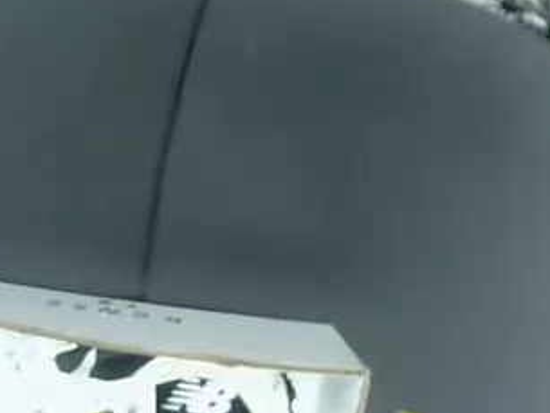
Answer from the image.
Which one's nearer, the spot at pixel (390,211) or the shoebox at (134,329)?
(A) the shoebox at (134,329)
(B) the spot at pixel (390,211)
Answer: (A) the shoebox at (134,329)
Along the viewing direction, how far away is the spot at pixel (8,17)?
(A) 1034 mm
(B) 302 mm
(C) 1915 mm
(D) 559 mm
Answer: (B) 302 mm
is the camera less than 700 mm away from the spot at pixel (455,267)
(A) Yes
(B) No
Answer: (A) Yes
Distance from the shoebox at (134,329) to the spot at pixel (159,116)?
(A) 180 mm
(B) 62 mm
(C) 305 mm
(D) 106 mm
Answer: (A) 180 mm
depth from camera for the spot at pixel (175,146)
(A) 316 mm
(B) 603 mm
Answer: (A) 316 mm
How far from the spot at pixel (455,267) is the spot at pixel (466,62)?
(A) 53 mm
(B) 212 mm
(C) 134 mm
(D) 85 mm
Answer: (B) 212 mm
distance camera the spot at pixel (485,134)
(A) 230 mm
(B) 343 mm
Answer: (B) 343 mm
Depth estimate for the spot at pixel (159,116), please.
(A) 608 mm
(B) 316 mm
Answer: (B) 316 mm
